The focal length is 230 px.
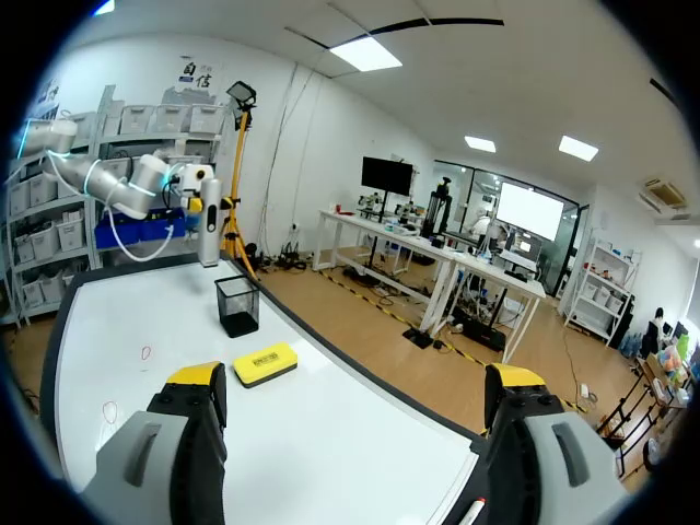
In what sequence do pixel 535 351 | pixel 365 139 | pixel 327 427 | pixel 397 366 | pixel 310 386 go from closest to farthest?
pixel 327 427
pixel 310 386
pixel 397 366
pixel 535 351
pixel 365 139

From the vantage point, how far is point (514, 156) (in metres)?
3.553

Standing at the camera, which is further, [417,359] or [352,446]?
[417,359]

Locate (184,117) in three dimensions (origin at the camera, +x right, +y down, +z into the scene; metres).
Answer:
(-1.327, -1.163, 1.119)

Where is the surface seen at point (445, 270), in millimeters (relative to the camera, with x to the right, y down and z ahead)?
(713, 23, 1734)

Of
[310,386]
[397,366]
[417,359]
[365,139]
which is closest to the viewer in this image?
[310,386]

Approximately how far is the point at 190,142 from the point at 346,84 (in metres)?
2.442

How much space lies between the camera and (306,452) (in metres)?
0.223

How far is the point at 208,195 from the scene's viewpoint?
0.377 meters

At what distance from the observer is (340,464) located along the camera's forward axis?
21.4 cm

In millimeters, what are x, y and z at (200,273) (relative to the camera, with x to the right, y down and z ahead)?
(-475, 19, 593)

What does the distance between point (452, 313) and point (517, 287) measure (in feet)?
3.412

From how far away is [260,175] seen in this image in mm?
2365

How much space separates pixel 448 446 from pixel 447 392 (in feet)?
4.213

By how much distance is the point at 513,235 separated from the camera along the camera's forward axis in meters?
1.723

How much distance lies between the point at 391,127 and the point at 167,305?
14.491ft

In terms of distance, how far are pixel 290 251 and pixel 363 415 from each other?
294.2 centimetres

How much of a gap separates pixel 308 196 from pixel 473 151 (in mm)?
3972

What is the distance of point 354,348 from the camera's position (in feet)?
5.322

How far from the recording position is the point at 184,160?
1.180m

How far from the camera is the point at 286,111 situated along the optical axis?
7.353ft

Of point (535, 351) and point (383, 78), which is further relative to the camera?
point (383, 78)

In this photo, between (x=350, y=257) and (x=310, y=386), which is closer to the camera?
(x=310, y=386)
